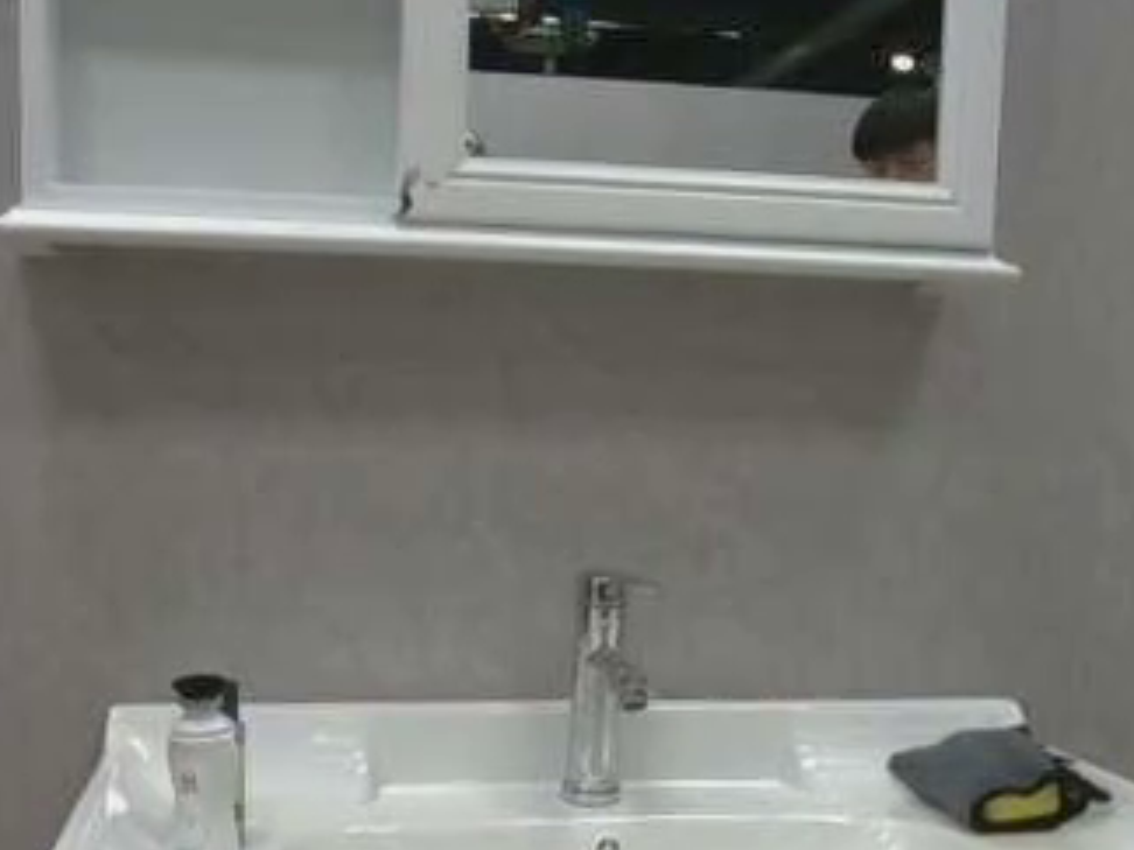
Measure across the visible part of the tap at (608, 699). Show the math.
Actual size ≈ 19.1 cm
Edge pixels: (597, 804), (623, 575)
Size in the image = √((623 - 597)² + (804 - 575)²) = 230 px
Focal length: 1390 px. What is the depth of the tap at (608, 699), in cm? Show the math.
Depth = focal length × actual size / size in the image = 1390 × 19.1 / 230 = 115.4 cm
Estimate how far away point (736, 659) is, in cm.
121.9
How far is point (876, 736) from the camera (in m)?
1.210
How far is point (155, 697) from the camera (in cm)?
113.7
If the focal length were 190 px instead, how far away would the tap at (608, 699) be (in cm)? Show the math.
Depth = focal length × actual size / size in the image = 190 × 19.1 / 230 = 15.8 cm
